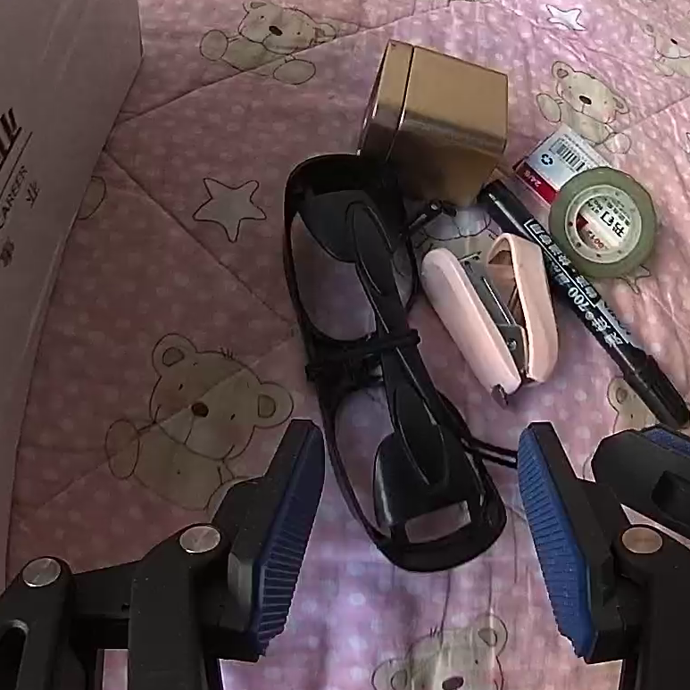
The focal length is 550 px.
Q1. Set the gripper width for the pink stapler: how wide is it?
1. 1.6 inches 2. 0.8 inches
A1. 1. 1.6 inches

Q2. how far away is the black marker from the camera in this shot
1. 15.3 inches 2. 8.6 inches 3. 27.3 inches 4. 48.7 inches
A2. 2. 8.6 inches

